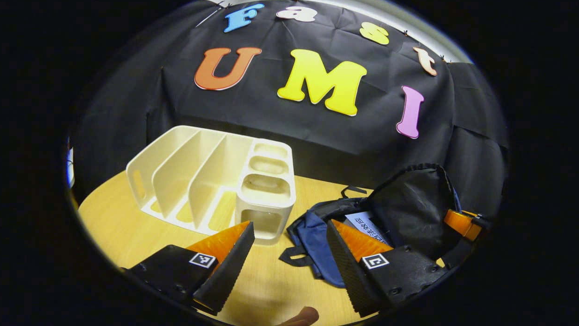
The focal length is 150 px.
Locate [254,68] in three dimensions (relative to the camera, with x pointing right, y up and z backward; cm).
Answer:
(-14.8, 45.4, -48.8)

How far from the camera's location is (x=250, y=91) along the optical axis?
0.515m

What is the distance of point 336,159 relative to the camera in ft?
1.930

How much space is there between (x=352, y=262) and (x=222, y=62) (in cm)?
78.8

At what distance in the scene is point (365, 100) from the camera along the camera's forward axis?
0.513 metres

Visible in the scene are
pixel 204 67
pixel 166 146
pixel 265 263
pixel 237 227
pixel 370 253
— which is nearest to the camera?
pixel 370 253

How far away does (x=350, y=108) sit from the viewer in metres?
0.530

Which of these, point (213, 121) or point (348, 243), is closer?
point (348, 243)

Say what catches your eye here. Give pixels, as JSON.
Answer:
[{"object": "bookshelf", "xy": [213, 180]}, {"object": "counter", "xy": [134, 227]}]

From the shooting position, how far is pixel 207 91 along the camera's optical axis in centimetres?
50.0

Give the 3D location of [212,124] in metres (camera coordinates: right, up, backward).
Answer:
(-0.327, 0.184, -0.540)

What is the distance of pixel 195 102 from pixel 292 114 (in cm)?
44.8

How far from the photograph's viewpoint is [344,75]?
0.478 m

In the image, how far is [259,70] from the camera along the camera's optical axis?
49.2 centimetres

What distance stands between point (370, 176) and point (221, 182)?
2.043 feet

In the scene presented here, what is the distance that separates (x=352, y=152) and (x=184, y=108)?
0.788 metres

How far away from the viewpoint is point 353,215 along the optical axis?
1.054 ft

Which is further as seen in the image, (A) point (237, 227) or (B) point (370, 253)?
(A) point (237, 227)
